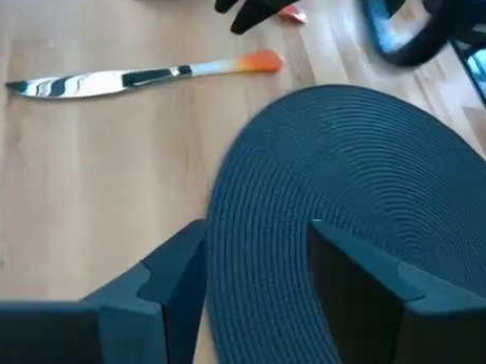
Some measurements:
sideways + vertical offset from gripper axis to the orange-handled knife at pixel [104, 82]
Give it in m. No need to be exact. Left 0.11 meters, up 0.04 meters.
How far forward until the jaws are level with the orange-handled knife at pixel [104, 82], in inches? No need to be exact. 7 inches.
